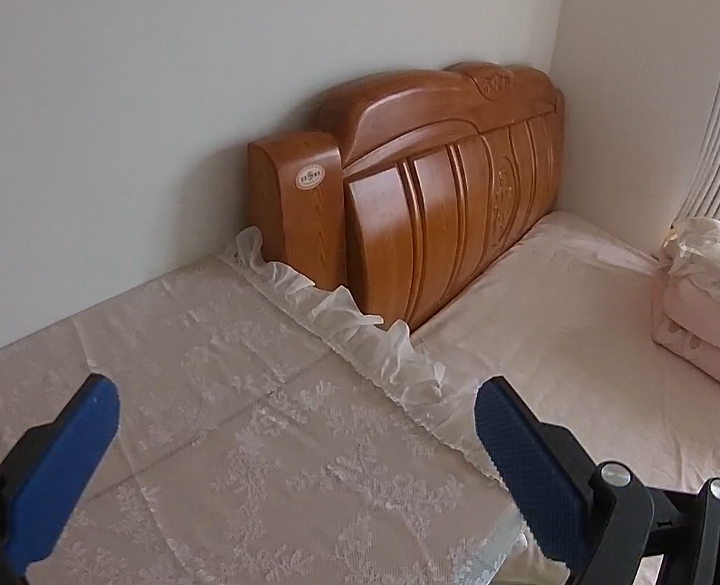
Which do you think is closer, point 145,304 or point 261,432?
point 261,432

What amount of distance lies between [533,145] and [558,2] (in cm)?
70.4

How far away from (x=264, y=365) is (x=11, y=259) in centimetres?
36.9

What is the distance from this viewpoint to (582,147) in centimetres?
162.8

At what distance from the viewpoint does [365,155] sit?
0.744 meters

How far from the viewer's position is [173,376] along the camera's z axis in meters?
0.499

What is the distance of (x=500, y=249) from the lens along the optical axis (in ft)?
4.435

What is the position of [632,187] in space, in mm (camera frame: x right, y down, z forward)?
(1156, -406, 1553)

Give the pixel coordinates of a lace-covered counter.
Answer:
[189,442]

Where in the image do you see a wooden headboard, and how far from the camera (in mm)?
[447, 198], 952 mm

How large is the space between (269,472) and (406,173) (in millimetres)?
611

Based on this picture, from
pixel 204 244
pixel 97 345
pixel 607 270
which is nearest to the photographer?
pixel 97 345

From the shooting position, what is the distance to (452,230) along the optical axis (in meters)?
0.995

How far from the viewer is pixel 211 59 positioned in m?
0.537

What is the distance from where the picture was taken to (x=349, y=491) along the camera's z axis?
1.373ft

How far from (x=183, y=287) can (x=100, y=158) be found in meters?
0.234

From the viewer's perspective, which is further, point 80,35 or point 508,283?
point 508,283

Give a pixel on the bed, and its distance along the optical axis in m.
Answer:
(577, 341), 1.123 m

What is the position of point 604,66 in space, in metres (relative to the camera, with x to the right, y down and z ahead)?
(1.024, -0.872, 1.415)

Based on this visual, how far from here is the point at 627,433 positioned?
2.919 ft
